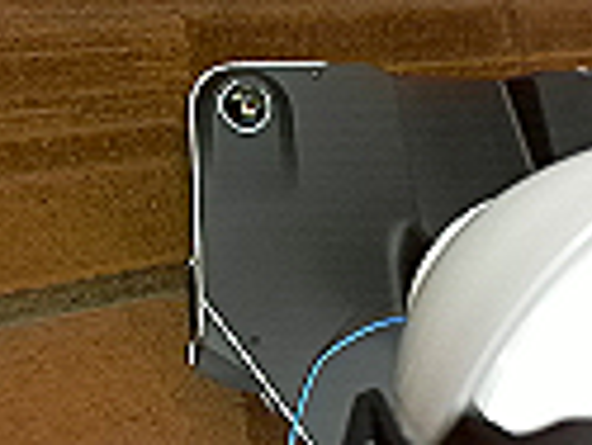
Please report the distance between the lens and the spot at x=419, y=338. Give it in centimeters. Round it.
About 14 cm.

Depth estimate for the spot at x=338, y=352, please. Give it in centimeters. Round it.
Estimated at 39 cm.

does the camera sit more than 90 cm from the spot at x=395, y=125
no

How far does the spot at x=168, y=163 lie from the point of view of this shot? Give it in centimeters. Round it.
The depth is 70 cm.

